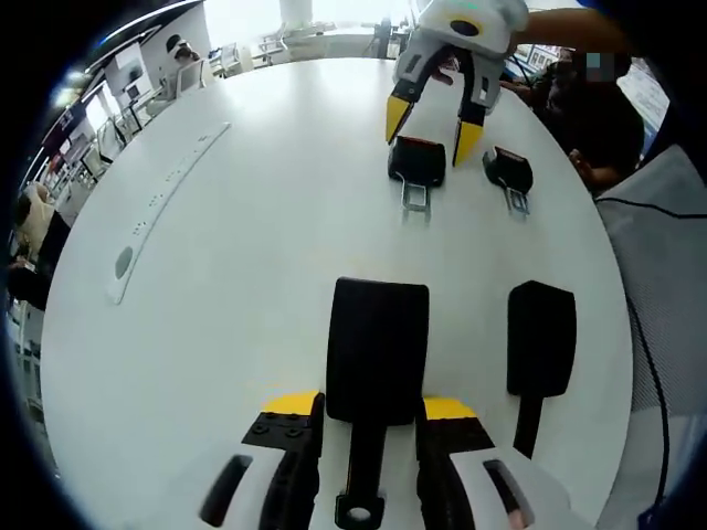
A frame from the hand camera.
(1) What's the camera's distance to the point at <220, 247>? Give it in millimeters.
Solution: 152 millimeters.
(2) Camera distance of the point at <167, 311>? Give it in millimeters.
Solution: 128 millimeters.
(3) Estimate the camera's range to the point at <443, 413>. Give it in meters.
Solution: 0.082 meters.
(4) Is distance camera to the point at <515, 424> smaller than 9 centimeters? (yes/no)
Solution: No.
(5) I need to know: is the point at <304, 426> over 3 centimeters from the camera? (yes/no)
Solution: Yes.
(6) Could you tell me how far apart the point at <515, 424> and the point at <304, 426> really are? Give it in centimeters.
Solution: 13.6 centimeters.
